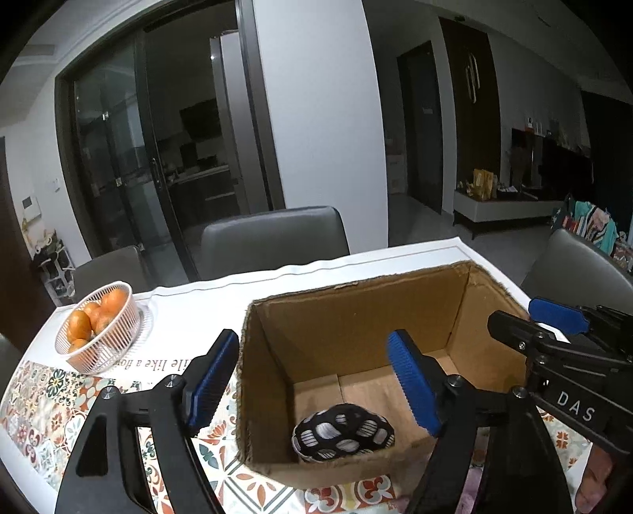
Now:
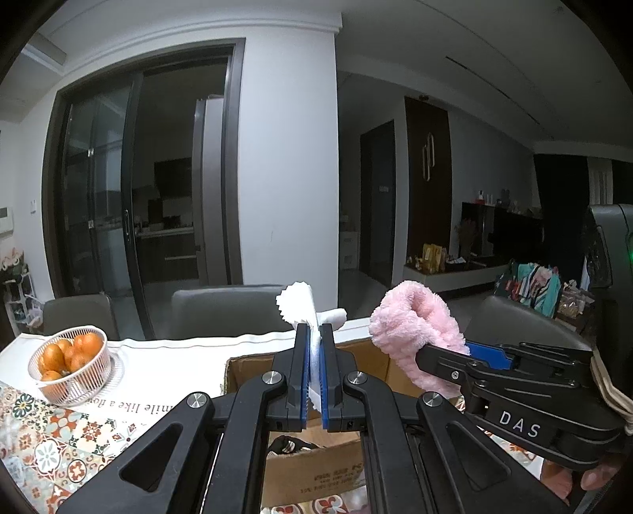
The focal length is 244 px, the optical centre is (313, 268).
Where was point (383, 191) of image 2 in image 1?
[427, 113]
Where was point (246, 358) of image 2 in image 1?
[274, 300]
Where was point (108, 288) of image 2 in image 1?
[147, 239]
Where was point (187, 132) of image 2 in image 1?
[209, 74]
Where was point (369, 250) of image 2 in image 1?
[417, 174]
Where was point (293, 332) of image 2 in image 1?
[344, 259]
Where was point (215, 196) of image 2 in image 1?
[246, 126]
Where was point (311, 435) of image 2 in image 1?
[360, 393]
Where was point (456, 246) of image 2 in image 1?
[507, 174]
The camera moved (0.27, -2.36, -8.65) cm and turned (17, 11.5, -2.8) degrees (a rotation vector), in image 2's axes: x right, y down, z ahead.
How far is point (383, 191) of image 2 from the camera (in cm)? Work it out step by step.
Match in image 1: (427, 113)
Lens distortion: too large to triangulate
Depth ≈ 287.5 cm
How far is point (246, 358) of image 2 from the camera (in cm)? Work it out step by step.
Match in image 1: (274, 300)
Lens distortion: too large to triangulate
Depth ≈ 27.3 cm
